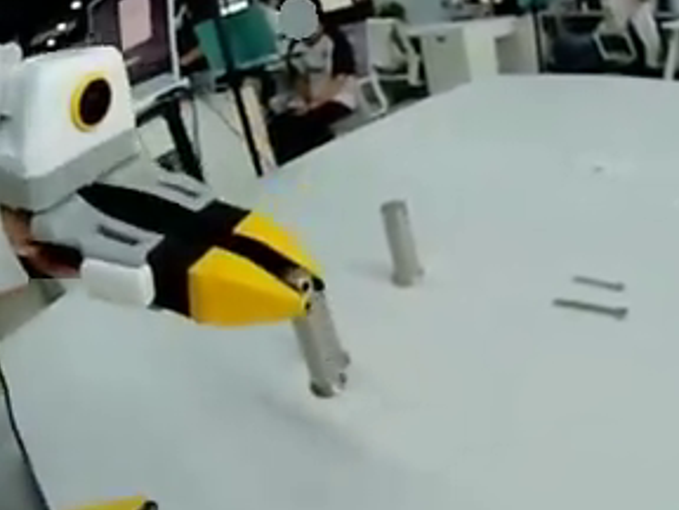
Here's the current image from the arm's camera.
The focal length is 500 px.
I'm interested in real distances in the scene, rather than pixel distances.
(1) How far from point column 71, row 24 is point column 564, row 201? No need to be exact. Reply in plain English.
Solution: Straight-line distance, point column 564, row 201 to point column 71, row 24: 5.95 m.
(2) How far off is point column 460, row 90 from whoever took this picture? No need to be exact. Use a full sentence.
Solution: From the look of it, point column 460, row 90 is 1.05 m from the camera.
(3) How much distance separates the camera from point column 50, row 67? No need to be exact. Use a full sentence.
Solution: Seen from the camera, point column 50, row 67 lies at a depth of 0.18 m.
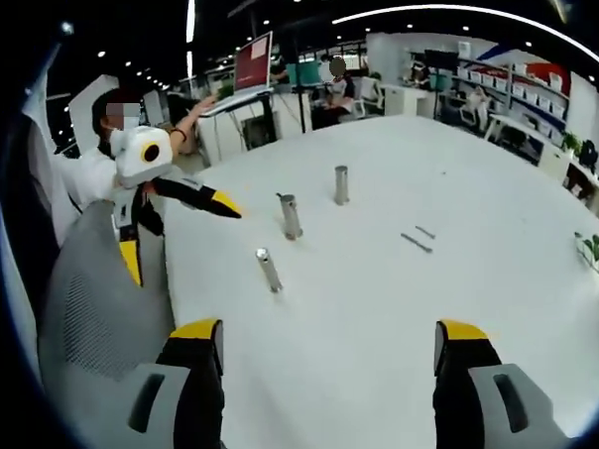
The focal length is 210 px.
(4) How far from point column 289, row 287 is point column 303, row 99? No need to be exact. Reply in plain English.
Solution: Straight-line distance, point column 303, row 99 to point column 289, row 287: 2.23 m.
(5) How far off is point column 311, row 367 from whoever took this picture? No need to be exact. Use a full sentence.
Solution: From the look of it, point column 311, row 367 is 0.17 m from the camera.
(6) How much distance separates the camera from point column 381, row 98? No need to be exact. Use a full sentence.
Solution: Seen from the camera, point column 381, row 98 lies at a depth of 2.87 m.
